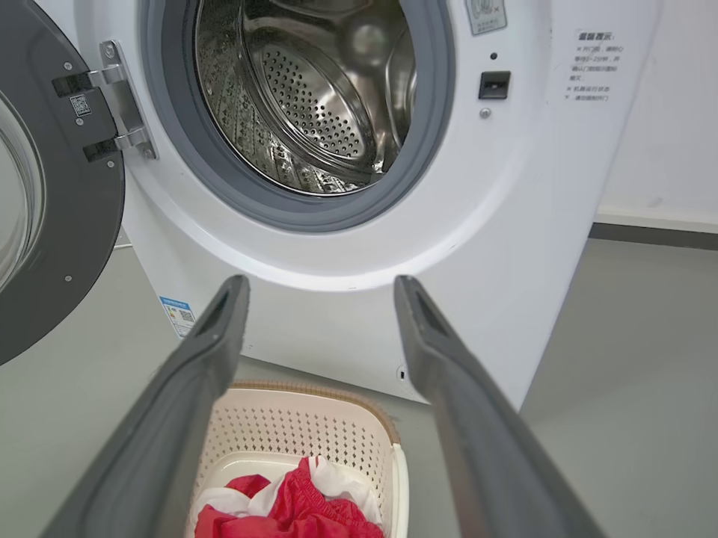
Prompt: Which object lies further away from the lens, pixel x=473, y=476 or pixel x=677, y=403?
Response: pixel x=677, y=403

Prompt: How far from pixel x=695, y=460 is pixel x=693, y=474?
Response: 1.0 inches

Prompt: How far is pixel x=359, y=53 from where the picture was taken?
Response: 26.6 inches

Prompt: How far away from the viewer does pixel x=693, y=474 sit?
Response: 20.9 inches

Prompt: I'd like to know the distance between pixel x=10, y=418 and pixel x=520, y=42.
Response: 37.8 inches

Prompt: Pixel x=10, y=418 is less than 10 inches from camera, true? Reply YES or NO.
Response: NO

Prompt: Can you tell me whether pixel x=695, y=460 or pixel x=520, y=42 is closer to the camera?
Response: pixel x=520, y=42

